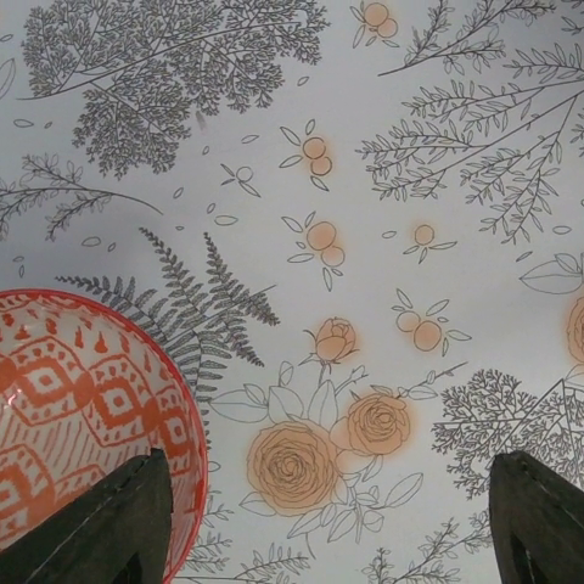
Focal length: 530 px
In the photo, does the orange-patterned bowl located at (31, 392) appear to the left of the hand? True or false?

True

Tell me the along-axis distance from the gripper's tips to the orange-patterned bowl located at (31, 392). A rough figure will do.

4 inches

